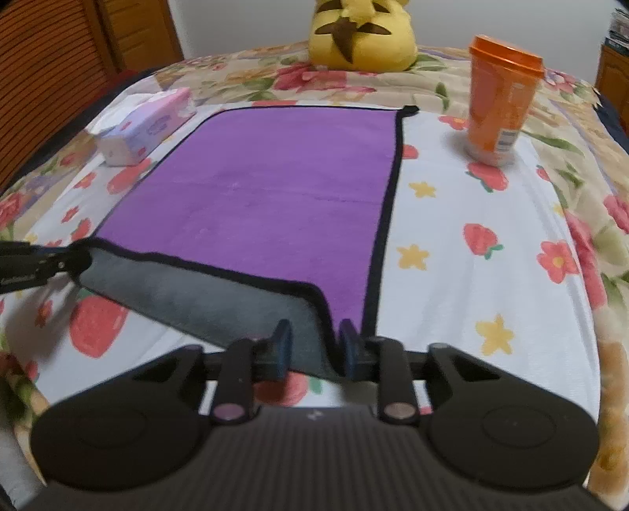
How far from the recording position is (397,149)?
286 mm

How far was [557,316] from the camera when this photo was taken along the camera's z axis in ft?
0.516

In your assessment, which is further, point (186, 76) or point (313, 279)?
point (186, 76)

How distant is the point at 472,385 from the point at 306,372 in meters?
0.110

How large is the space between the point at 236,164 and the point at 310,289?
19.0 cm

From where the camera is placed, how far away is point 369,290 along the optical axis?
0.189 meters

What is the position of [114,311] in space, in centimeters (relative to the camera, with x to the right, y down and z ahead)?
(-16.9, 4.4, 19.8)

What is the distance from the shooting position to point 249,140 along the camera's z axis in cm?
32.9

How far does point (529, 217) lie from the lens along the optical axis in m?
0.218

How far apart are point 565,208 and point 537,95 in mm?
458

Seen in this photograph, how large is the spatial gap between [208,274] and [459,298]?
0.177 metres

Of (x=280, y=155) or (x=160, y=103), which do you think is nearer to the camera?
(x=280, y=155)

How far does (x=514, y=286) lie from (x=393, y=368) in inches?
6.32

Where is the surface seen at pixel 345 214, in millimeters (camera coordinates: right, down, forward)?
(23, -35, 233)

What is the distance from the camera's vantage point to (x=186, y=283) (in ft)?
0.647

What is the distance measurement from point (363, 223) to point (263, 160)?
14.0cm

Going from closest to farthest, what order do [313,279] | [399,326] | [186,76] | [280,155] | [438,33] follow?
[399,326] → [313,279] → [280,155] → [186,76] → [438,33]

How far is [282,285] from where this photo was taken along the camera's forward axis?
188 mm

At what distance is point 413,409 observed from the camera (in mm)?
56

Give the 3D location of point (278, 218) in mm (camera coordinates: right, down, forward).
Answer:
(-32, -33, 238)

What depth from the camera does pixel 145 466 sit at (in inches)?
1.36

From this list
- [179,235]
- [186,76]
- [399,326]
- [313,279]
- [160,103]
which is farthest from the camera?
[186,76]

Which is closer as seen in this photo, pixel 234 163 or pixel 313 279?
pixel 313 279
